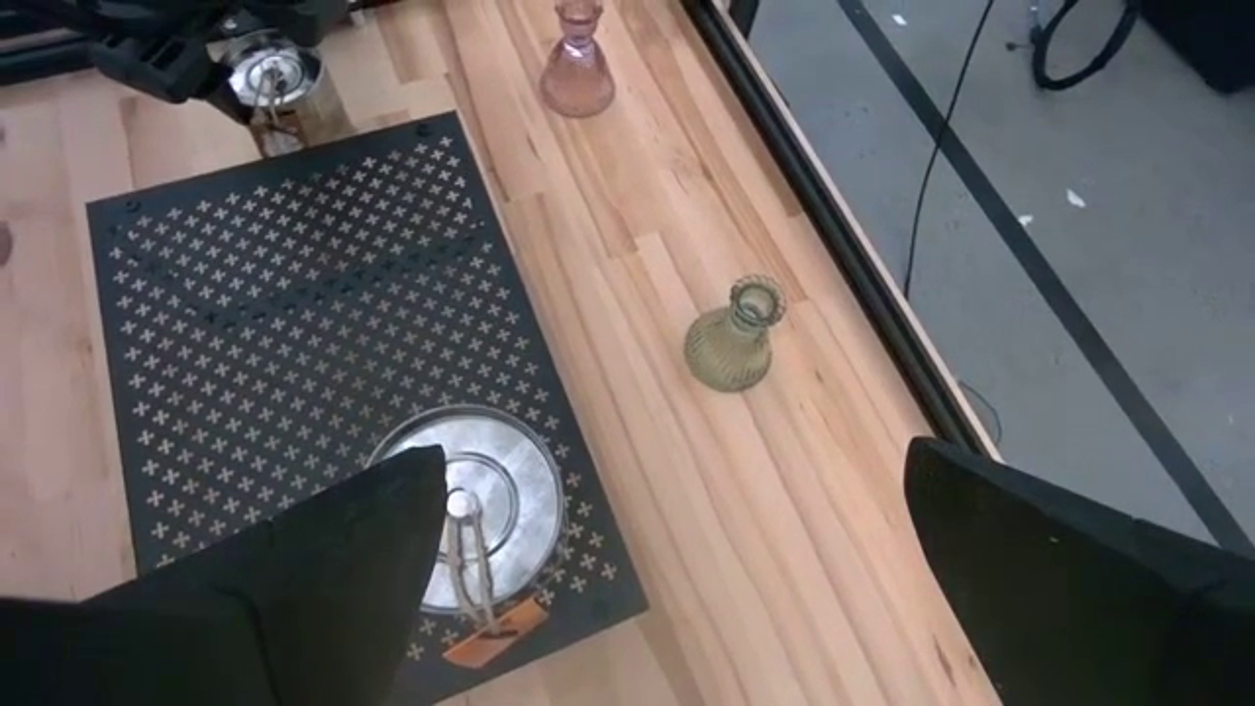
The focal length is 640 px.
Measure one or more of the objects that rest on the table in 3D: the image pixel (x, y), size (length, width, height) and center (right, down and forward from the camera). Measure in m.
1. green glass vase: [728, 348]; [0.057, 0.056, 0.086]; [0.079, -0.008, 0.466] m

